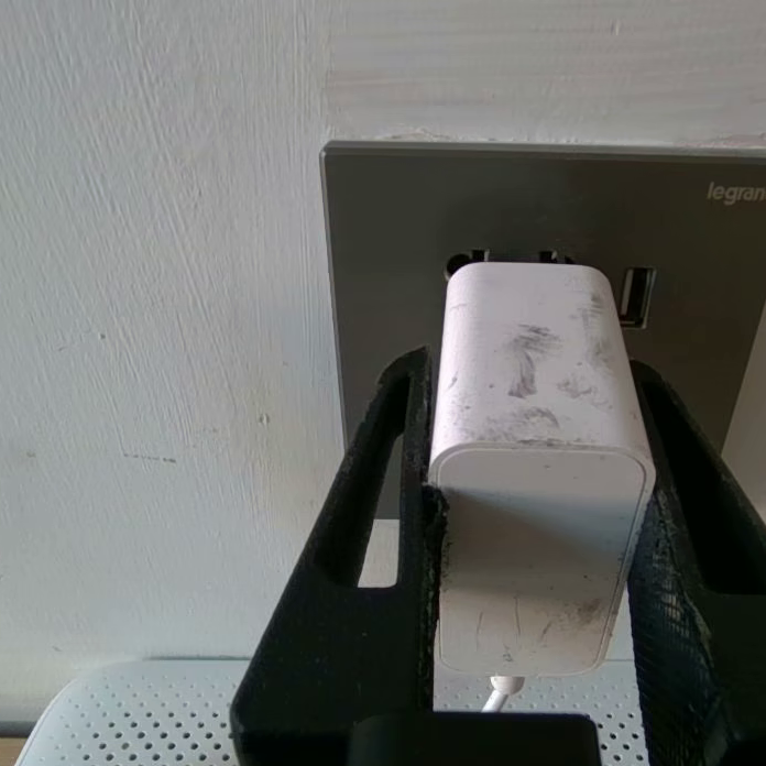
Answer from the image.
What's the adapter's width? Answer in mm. roughly 30 mm
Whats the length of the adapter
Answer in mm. roughly 71 mm
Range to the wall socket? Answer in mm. roughly 141 mm
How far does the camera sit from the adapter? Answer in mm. roughly 94 mm
